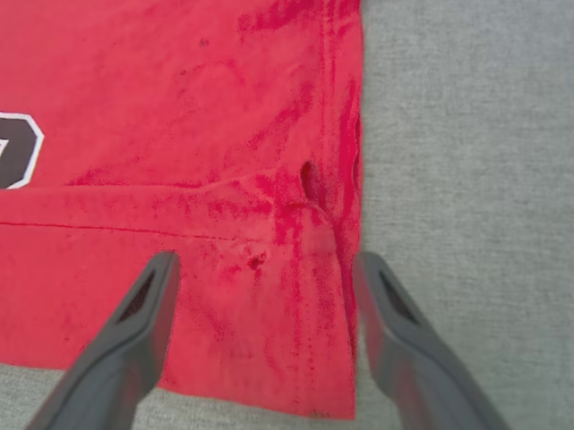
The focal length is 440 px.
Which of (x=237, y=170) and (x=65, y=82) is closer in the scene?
(x=237, y=170)

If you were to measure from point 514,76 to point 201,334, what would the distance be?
0.165 meters

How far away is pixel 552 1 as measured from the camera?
20.7cm

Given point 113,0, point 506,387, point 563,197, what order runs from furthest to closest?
point 113,0 > point 563,197 > point 506,387

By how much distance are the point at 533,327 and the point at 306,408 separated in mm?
82

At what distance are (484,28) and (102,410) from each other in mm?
213

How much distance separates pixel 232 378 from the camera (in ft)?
0.497

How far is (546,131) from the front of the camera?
0.590ft

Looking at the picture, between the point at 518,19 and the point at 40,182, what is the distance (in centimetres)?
22.4

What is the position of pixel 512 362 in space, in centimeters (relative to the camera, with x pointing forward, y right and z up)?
(14.9, 7.6, -5.0)

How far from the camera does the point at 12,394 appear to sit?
0.159 metres

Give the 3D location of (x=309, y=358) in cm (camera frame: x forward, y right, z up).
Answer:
(14.9, 0.8, -4.9)

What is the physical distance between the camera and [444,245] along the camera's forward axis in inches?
6.49

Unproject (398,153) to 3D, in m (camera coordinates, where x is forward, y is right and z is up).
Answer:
(0.181, 0.045, 0.025)

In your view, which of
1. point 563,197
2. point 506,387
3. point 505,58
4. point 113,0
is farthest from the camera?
point 113,0

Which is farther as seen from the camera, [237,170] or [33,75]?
[33,75]

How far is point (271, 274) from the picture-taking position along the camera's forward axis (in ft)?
0.524

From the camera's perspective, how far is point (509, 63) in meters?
0.194

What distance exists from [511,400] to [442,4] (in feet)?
0.564

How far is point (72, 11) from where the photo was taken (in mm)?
232

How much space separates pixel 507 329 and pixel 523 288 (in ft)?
0.053

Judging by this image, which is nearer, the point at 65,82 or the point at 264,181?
the point at 264,181

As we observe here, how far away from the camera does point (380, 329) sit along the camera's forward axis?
0.085 m
